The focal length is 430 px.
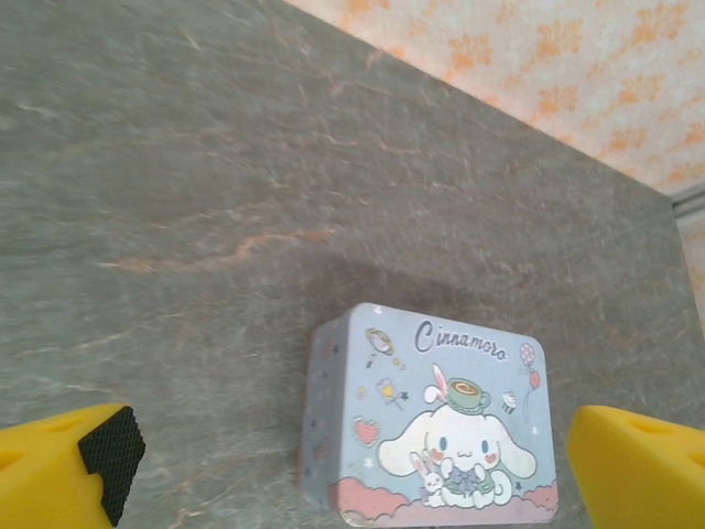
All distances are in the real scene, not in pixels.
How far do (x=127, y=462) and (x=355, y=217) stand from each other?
322 millimetres

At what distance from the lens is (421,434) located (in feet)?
0.887

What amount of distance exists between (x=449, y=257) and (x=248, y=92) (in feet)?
0.804

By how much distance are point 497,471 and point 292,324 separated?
176 millimetres

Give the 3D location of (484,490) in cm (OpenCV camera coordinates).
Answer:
(8.9, 14.6, 27.9)

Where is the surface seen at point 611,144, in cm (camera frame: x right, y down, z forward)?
(38.5, -17.5, 62.4)

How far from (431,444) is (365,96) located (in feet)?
1.120

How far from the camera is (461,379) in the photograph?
0.974ft

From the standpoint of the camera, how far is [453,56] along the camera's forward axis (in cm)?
50.8

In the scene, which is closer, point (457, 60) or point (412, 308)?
point (412, 308)

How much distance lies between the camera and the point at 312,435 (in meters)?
0.290

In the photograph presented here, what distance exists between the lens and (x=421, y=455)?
266 mm

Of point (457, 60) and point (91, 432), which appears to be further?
point (457, 60)

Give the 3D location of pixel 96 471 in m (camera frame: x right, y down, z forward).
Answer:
(-0.046, 0.038, 0.079)

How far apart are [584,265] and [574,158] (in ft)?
0.545

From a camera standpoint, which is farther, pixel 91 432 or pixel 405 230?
pixel 405 230

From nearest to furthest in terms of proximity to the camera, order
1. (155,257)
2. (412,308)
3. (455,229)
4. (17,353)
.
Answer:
(17,353) → (155,257) → (412,308) → (455,229)

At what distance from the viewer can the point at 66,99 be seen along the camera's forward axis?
0.310 meters

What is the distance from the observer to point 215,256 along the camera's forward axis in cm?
32.4

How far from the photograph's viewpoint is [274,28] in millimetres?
423

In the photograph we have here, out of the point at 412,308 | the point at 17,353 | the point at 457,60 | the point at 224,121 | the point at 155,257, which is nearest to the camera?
the point at 17,353

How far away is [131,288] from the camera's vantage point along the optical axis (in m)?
0.291

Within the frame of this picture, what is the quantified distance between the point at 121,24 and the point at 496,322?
42.6 centimetres
